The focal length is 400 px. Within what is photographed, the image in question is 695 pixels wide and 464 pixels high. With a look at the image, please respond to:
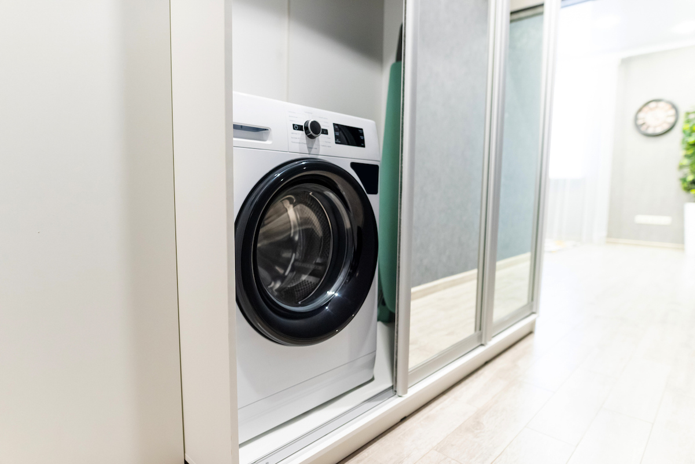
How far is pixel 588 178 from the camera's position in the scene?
17.7 ft

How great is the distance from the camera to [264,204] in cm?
94

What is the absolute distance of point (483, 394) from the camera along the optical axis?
143cm

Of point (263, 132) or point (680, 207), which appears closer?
point (263, 132)

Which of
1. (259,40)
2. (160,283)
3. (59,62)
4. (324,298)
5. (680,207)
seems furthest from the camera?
(680,207)

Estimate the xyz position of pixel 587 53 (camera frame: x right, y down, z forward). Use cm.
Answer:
(310, -231, 517)

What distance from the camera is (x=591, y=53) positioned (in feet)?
16.9

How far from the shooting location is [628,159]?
5.27 m

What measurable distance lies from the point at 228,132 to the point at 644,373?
6.04 feet

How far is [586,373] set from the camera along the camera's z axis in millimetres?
1624

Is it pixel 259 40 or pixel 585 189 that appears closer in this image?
pixel 259 40

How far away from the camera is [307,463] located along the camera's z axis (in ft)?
3.17

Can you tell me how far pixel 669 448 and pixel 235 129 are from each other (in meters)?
1.48

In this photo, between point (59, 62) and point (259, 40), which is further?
point (259, 40)

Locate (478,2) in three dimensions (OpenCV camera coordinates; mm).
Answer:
(496, -870, 1521)

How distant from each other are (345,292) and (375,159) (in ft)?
1.39

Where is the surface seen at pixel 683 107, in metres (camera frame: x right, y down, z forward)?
(4.09, -1.52, 4.88)

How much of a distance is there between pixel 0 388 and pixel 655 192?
635cm

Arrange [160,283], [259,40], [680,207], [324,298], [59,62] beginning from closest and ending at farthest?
[59,62] → [160,283] → [324,298] → [259,40] → [680,207]

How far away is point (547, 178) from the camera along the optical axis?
6.93 feet

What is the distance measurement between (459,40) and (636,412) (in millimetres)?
1410

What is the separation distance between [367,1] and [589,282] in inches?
109

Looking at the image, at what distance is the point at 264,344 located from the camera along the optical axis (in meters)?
1.00
